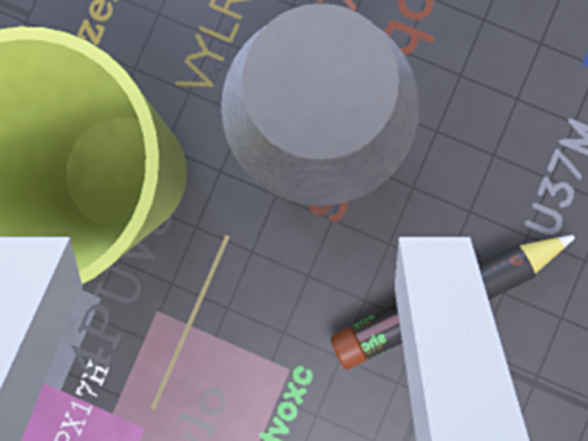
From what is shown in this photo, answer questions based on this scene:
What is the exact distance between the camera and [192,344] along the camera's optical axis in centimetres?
25.0

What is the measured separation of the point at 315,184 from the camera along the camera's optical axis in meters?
0.153

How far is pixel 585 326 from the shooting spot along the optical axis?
0.802 feet

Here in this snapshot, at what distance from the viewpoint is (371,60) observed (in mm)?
125

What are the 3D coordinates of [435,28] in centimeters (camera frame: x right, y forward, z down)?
(5.3, 24.2, -7.1)

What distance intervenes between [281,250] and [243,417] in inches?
2.45

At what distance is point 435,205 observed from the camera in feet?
0.803

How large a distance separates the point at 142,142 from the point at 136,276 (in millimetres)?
50

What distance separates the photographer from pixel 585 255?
0.799 ft

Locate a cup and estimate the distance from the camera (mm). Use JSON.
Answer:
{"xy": [30, 153], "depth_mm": 220}

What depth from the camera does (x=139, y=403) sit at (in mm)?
252

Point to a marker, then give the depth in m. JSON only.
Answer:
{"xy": [496, 281], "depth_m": 0.232}

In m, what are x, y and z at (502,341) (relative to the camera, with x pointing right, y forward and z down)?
(0.076, 0.246, 0.044)

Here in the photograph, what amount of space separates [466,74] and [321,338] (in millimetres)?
111

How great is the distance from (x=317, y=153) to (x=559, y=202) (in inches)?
5.89

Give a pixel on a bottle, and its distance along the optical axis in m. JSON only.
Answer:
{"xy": [320, 105], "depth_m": 0.126}

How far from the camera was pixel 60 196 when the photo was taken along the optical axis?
23.9cm
